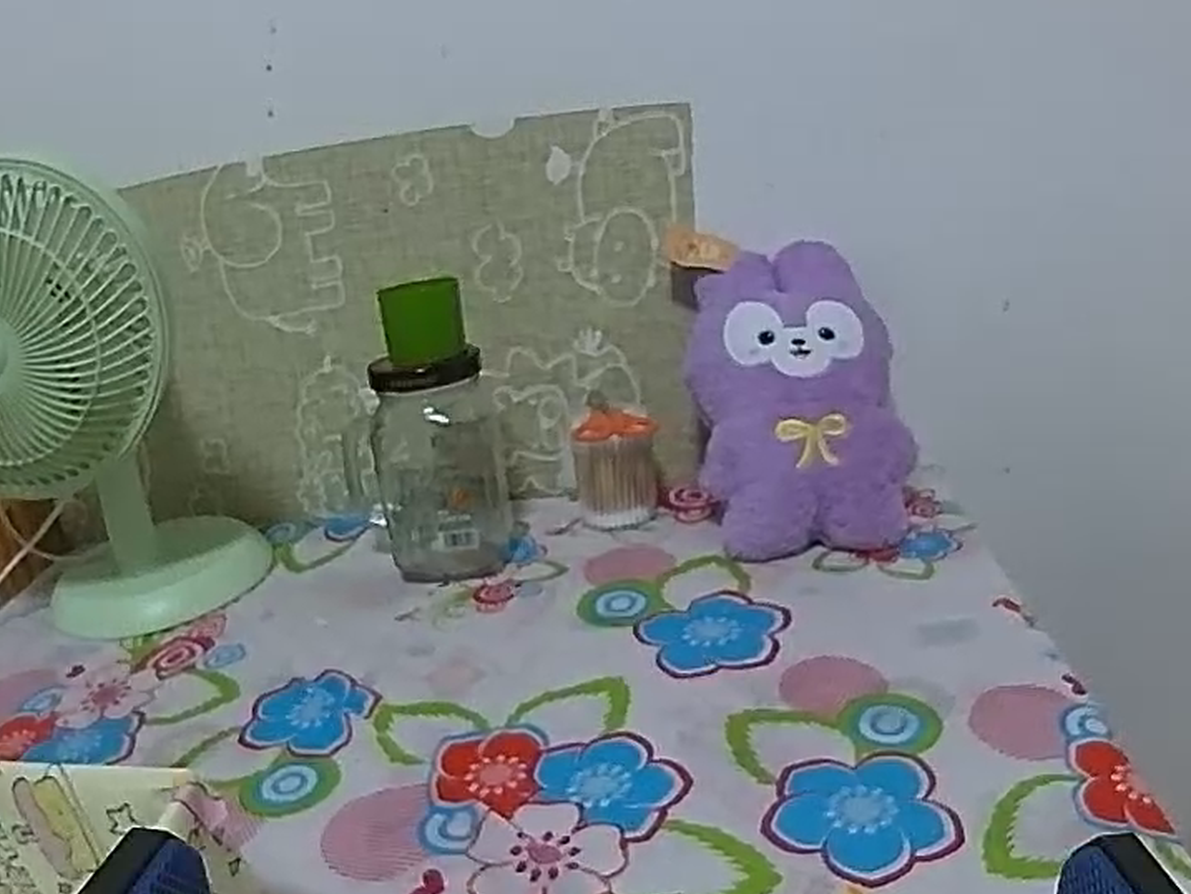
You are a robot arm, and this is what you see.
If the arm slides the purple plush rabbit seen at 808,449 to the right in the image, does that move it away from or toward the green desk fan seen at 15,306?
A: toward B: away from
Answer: B
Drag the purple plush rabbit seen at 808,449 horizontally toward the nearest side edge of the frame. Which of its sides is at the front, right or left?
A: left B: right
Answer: B
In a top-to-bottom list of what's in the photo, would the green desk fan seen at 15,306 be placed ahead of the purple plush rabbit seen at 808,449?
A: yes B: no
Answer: A
